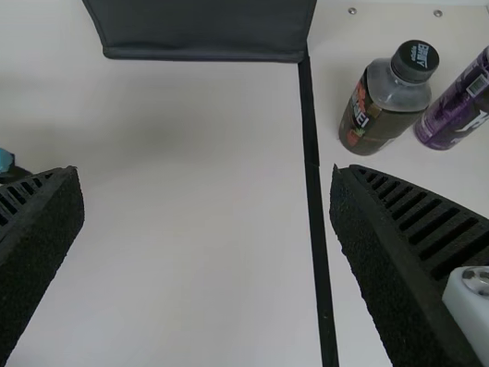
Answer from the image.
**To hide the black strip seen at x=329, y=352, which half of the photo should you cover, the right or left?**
right

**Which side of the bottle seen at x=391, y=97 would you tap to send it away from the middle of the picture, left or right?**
left

